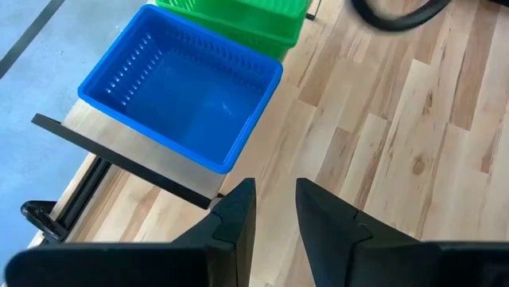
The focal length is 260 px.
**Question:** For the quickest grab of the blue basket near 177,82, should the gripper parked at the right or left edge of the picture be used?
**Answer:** left

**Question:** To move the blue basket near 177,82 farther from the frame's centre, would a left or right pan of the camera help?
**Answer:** right

